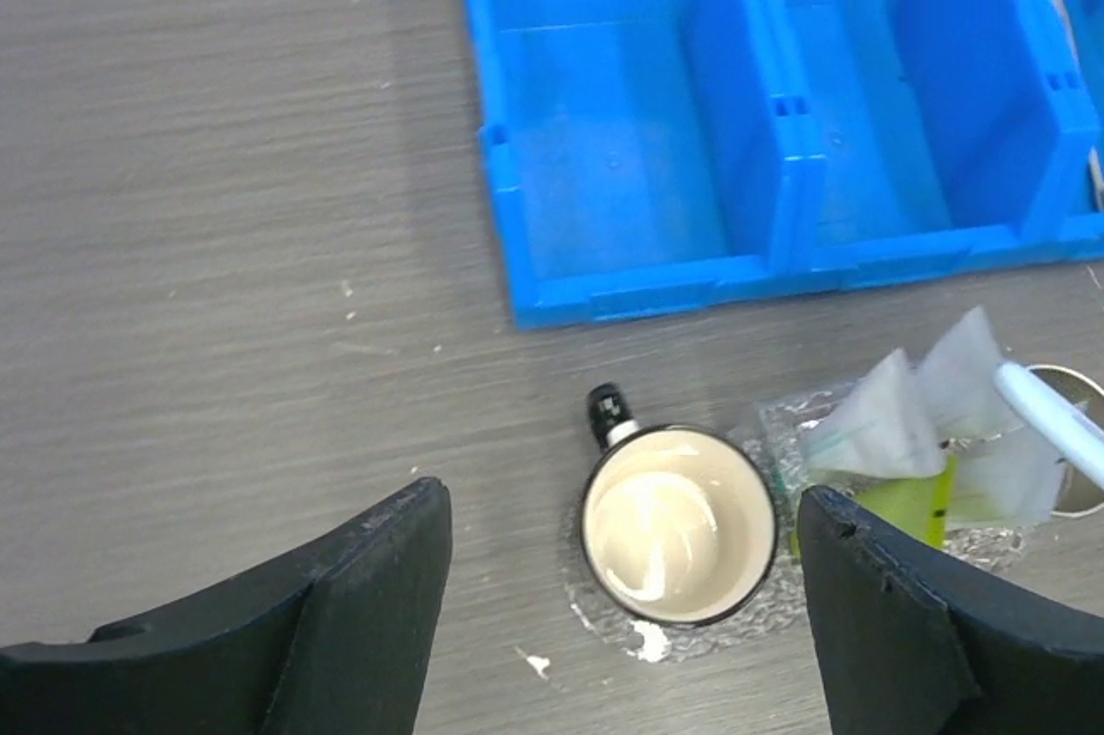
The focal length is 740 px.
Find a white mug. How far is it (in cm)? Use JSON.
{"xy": [677, 511], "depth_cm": 35.2}
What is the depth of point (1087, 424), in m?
0.182
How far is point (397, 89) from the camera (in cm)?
47.9
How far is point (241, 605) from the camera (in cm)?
8.5
